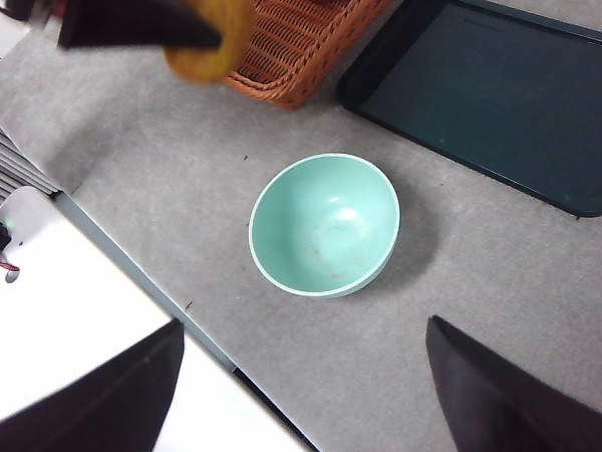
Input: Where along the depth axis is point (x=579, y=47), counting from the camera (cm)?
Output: ~39.1 cm
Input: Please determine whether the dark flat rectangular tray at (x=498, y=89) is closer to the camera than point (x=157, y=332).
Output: no
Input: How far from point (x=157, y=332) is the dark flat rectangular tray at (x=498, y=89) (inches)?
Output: ~15.2 in
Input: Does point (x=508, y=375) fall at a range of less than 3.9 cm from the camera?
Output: no
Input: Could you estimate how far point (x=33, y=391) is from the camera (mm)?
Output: ~429 mm
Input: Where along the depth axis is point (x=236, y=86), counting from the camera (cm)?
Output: ~42.7 cm
